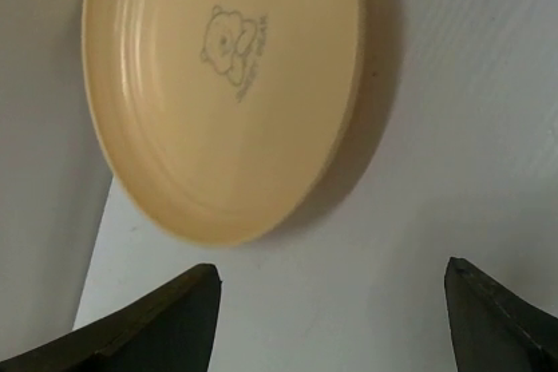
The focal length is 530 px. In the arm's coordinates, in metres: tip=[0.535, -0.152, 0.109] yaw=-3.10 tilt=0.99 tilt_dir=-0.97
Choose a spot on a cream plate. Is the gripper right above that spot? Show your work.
Cream plate: pixel (224, 4)
Spot straight below the gripper: (454, 238)
Offset right in the picture ≈ -0.120 m
Offset up in the picture ≈ 0.108 m
Picture right, in the arm's axes = (cos(yaw), sin(yaw)) = (cos(-3.10), sin(-3.10)) = (-0.999, -0.042)
Picture up, in the arm's axes = (-sin(yaw), cos(yaw)) = (0.042, -0.999)
Move = offset right × picture right + offset up × picture up = -0.120 × (-0.999, -0.042) + 0.108 × (0.042, -0.999) = (0.124, -0.103) m
Goal = tip + move = (0.535, -0.152) + (0.124, -0.103) = (0.659, -0.255) m
Length of the move = √(0.124² + (-0.103)²) = 0.161 m
Lined up (within 0.02 m)? 0.161 ≥ 0.02, so no
